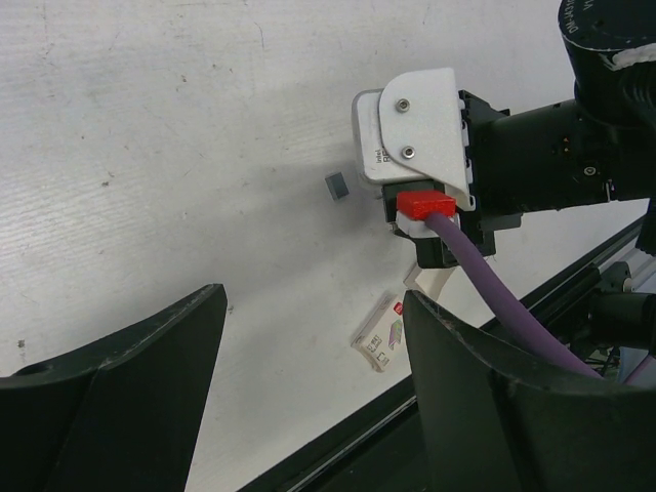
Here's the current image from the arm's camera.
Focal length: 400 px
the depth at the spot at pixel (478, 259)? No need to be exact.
Somewhere near 13 cm.

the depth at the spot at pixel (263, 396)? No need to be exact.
Somewhere near 28 cm.

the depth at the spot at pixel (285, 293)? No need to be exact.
Somewhere near 29 cm.

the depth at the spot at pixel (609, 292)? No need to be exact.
Somewhere near 46 cm.

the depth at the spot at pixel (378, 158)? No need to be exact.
Somewhere near 17 cm.

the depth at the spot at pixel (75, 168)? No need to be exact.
Somewhere near 23 cm.

